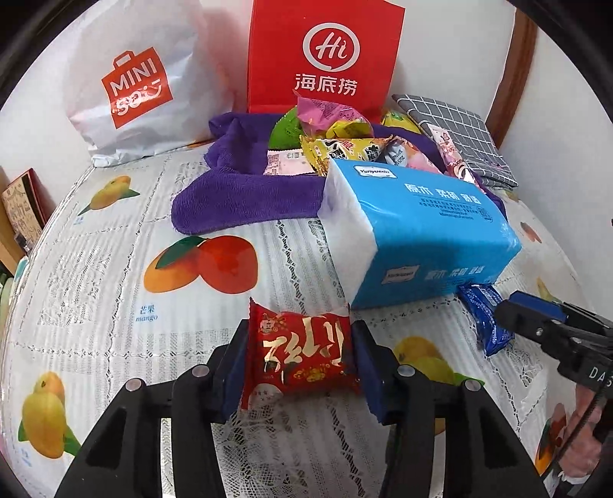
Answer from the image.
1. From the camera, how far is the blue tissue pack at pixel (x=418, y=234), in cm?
10.9 cm
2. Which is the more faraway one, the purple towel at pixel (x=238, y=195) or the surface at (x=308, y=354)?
The purple towel at pixel (x=238, y=195)
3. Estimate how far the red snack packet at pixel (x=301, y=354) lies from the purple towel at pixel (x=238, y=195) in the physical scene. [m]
0.119 m
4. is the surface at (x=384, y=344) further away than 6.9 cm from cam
Yes
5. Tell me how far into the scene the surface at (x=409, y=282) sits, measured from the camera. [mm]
128 mm
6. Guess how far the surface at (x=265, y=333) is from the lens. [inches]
4.1 in
